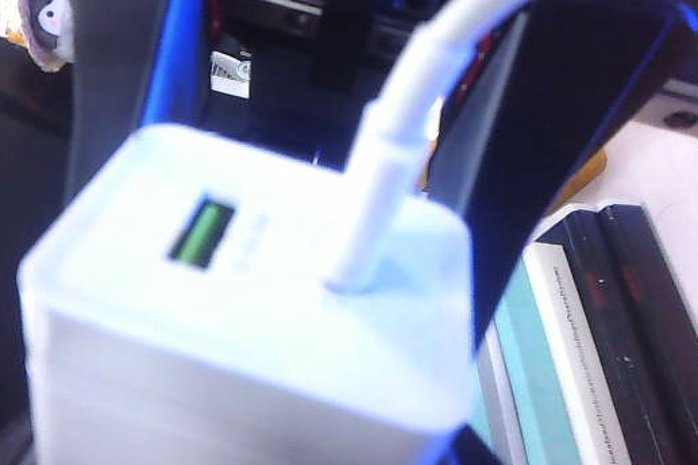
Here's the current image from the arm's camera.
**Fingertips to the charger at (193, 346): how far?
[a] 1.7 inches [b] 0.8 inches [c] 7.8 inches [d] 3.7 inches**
a

